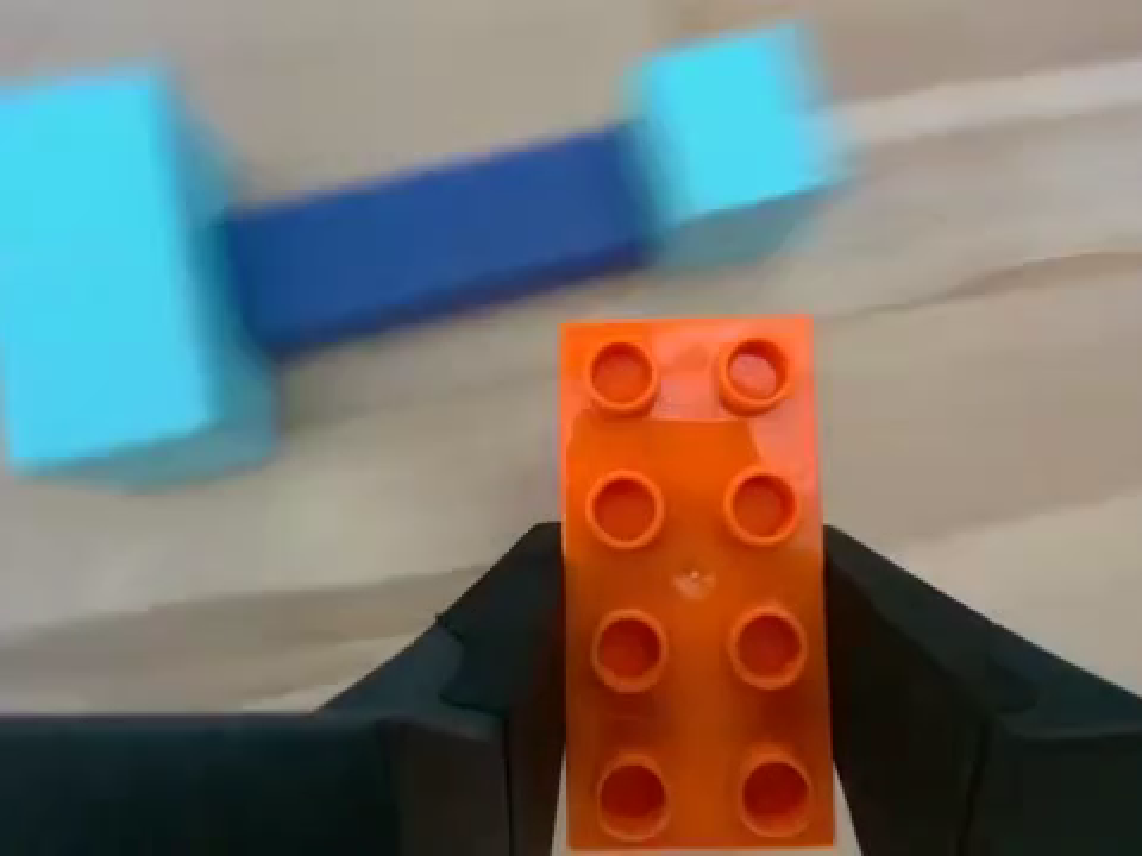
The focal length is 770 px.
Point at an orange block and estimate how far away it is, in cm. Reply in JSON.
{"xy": [686, 403], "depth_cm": 9.2}
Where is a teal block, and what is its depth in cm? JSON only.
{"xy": [132, 367], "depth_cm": 12.8}
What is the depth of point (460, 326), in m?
0.168
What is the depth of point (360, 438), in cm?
16.1
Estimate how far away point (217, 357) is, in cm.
13.5
